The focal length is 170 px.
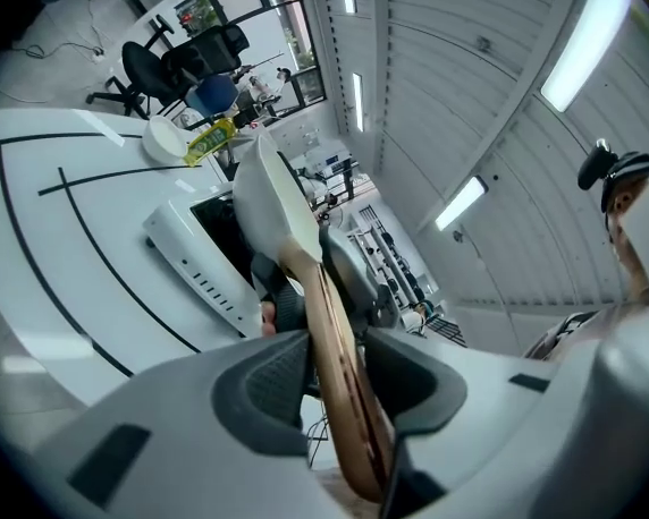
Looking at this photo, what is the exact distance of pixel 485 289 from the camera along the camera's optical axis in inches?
84.29

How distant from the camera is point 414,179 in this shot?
2.74m

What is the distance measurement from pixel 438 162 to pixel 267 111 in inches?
146.65

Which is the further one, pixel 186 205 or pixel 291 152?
pixel 291 152

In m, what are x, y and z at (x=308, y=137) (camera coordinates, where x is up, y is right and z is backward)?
(2.910, -0.433, -3.547)

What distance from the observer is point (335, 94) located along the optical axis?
300.6cm

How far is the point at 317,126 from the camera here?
345.3 cm

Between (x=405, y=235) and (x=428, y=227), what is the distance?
0.94 meters

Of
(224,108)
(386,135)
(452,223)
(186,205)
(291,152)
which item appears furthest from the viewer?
(291,152)

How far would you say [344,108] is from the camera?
129.19 inches

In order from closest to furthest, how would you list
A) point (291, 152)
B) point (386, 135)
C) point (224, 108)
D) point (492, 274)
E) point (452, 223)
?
point (224, 108)
point (492, 274)
point (452, 223)
point (386, 135)
point (291, 152)

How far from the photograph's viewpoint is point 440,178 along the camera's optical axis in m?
2.07

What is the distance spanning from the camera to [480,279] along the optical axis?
2.17 m

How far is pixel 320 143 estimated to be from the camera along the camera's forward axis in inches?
145.55

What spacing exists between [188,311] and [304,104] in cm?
475.0

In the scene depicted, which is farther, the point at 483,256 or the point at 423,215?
the point at 423,215

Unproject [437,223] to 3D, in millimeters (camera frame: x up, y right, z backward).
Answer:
(537, 1727, -2279)

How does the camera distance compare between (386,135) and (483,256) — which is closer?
(483,256)

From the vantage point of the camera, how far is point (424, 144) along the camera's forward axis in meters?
1.98

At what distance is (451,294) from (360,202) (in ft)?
10.45

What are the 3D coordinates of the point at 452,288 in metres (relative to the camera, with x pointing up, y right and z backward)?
(-0.677, 2.798, -3.205)

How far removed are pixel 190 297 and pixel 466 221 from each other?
9.615ft

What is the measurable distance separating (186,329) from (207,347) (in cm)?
4.0
